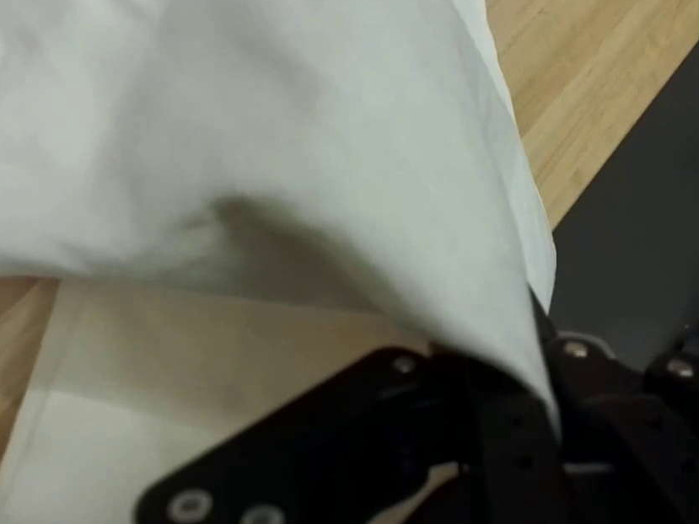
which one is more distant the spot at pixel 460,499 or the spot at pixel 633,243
spot at pixel 633,243
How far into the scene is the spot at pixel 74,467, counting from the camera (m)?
0.252
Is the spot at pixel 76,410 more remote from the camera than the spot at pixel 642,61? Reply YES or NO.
NO
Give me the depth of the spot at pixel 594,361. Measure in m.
0.120
